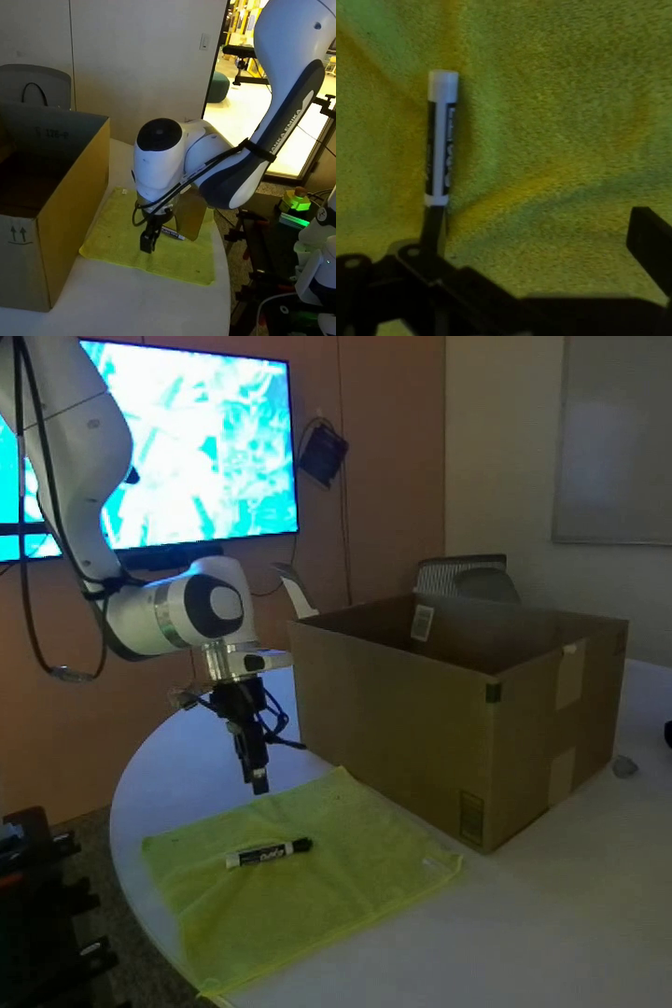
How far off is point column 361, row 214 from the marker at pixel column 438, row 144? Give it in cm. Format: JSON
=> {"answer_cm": 11.2}
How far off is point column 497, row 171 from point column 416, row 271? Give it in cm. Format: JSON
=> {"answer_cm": 14.1}
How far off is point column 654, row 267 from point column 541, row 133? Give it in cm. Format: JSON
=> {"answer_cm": 10.7}
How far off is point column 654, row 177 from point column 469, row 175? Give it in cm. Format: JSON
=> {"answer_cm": 11.9}
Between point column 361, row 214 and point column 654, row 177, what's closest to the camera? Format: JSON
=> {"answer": "point column 654, row 177"}
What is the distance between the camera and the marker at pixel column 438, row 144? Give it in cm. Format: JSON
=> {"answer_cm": 22.5}
